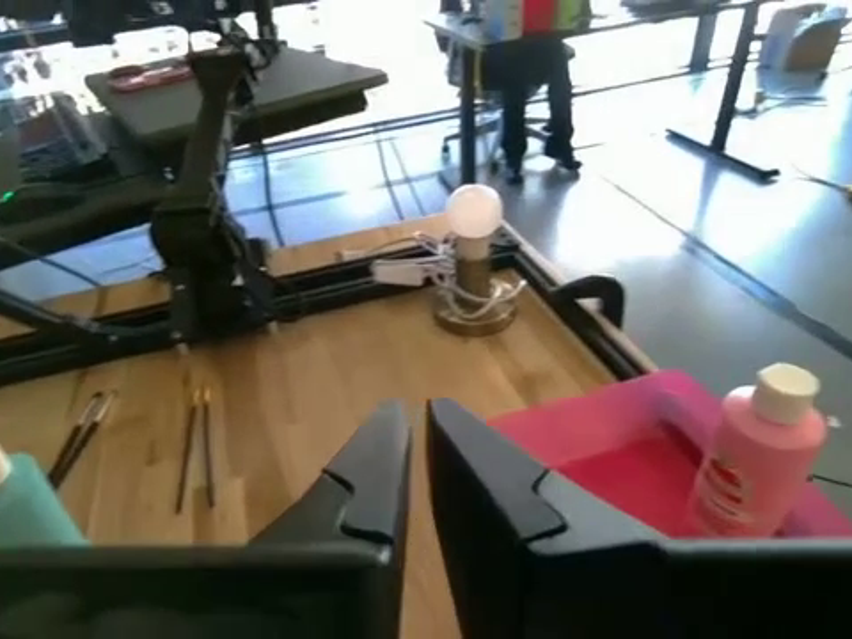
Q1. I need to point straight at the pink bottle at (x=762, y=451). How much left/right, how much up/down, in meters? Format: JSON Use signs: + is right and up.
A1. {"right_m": 0.203, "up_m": -0.121}

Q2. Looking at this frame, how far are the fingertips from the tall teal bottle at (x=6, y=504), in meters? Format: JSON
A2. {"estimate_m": 0.332}

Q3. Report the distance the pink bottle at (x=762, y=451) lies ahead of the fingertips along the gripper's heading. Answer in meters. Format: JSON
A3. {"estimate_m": 0.171}

